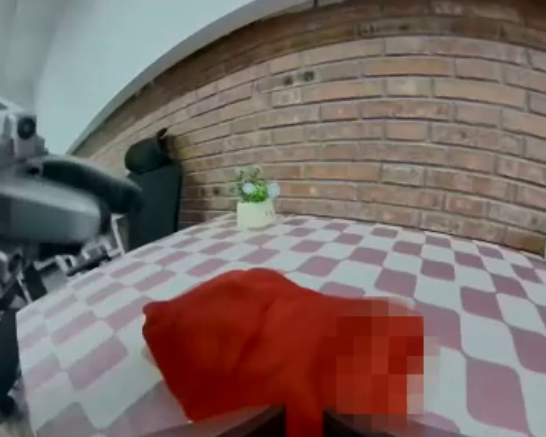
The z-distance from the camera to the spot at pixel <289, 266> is 42.8 centimetres.
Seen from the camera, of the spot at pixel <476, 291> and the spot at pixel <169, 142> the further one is the spot at pixel <169, 142>.
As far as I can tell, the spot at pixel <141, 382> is 19.1 centimetres from the camera.
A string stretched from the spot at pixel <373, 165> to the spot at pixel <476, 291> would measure 45.1 centimetres.
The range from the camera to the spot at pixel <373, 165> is 64.4 centimetres.
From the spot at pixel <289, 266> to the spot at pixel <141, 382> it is 30.5 centimetres.
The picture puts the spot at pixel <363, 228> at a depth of 62.6 centimetres.
